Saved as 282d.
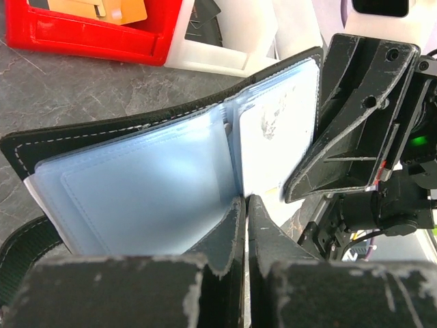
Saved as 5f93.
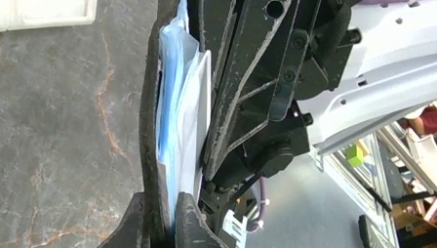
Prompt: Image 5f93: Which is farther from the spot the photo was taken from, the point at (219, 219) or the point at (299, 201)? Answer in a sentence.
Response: Between the point at (219, 219) and the point at (299, 201), the one lying at greater depth is the point at (299, 201).

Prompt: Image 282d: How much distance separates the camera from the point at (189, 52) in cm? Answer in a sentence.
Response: The range from the camera to the point at (189, 52) is 29.6 cm.

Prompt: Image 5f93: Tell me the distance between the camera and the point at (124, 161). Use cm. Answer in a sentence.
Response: The estimated depth of the point at (124, 161) from the camera is 44.1 cm.

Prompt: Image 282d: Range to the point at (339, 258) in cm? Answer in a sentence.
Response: The distance from the camera to the point at (339, 258) is 44.3 cm.

